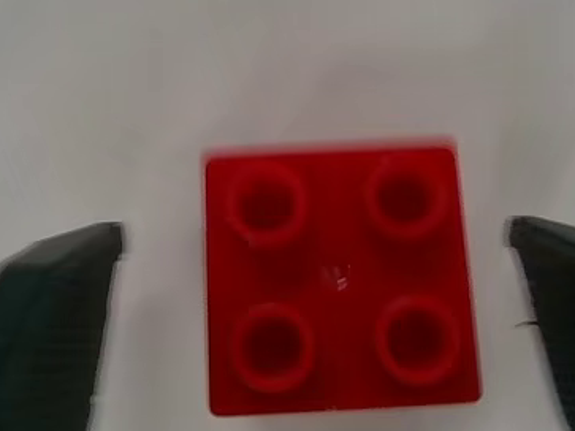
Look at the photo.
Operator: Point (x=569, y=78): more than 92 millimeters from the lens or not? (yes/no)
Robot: yes
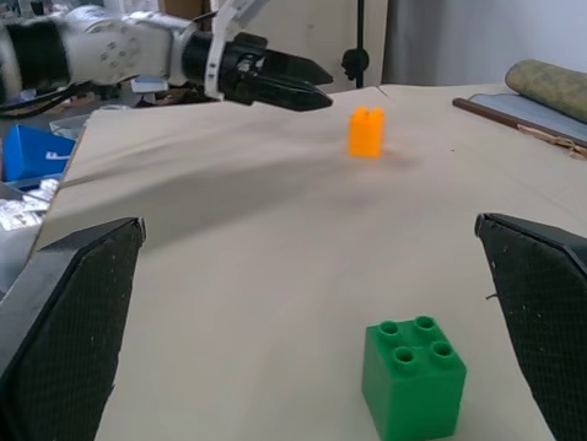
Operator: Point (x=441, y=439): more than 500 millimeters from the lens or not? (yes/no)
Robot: no
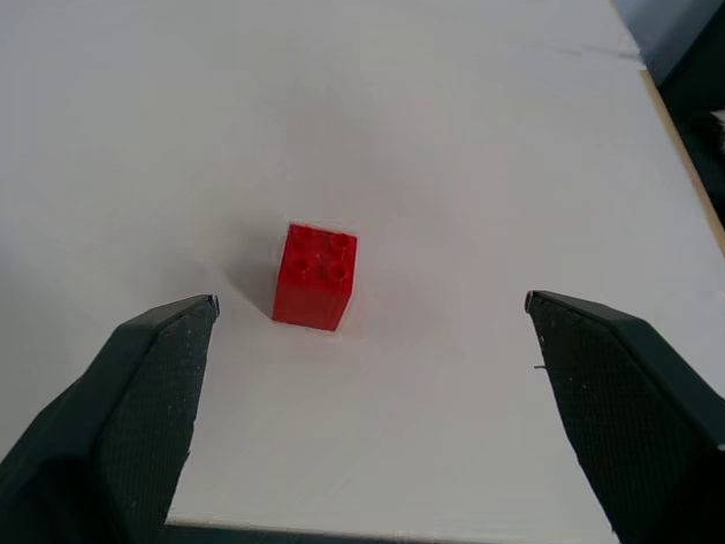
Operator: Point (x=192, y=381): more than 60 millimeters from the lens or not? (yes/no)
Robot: yes
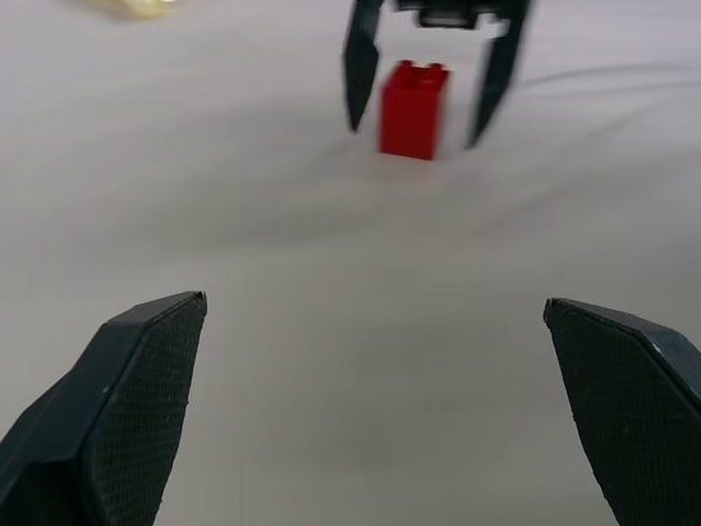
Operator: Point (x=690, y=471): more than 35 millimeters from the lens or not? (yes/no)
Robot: yes
